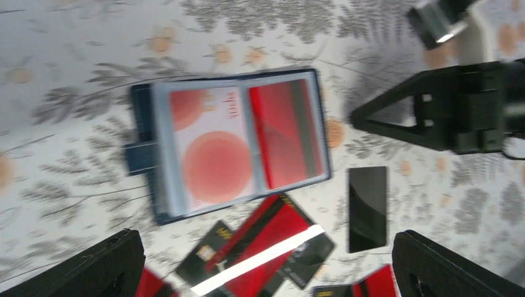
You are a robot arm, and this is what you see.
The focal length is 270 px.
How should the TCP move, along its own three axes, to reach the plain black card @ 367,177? right: 102mm; down: 72mm; forward: 165mm
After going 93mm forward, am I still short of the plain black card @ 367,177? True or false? true
